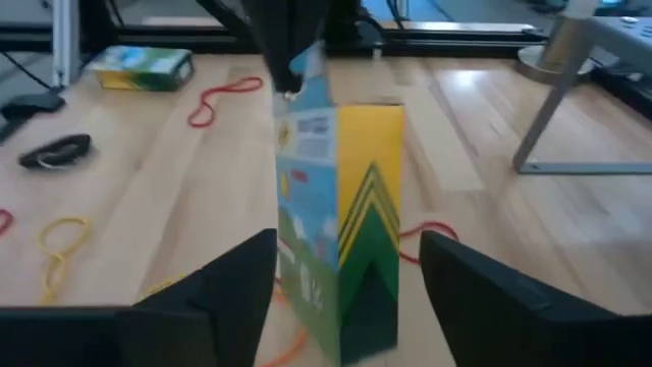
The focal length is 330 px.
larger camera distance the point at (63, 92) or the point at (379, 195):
The point at (63, 92).
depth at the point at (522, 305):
6.1 centimeters.
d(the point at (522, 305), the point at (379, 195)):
5.3 centimeters.
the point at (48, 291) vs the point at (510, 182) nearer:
The point at (48, 291).
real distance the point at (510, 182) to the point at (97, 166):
38.8 centimeters.
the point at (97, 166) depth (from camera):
30.7 centimeters.
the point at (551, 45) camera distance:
46.3 centimeters.
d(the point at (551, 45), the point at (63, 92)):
65.6 centimeters.
